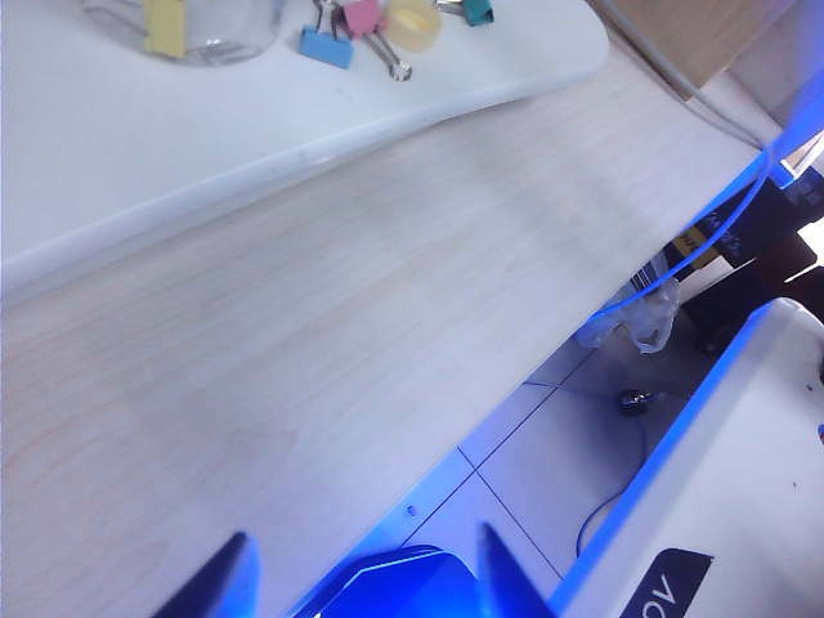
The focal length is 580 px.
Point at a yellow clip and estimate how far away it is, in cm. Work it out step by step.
Position in the image: (161, 44)
Endpoints: (147, 28), (184, 28)
Apparent size = 184 - 147 = 37 px
Actual size ≈ 1.5 cm
Distance from the camera = focal length * actual size / apparent size = 580 * 1.5 / 37 = 23.5 cm
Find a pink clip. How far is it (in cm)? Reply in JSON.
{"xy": [358, 22], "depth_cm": 31.5}
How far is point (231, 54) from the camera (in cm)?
27.6
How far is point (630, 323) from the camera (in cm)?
133.0
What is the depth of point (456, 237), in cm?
36.5
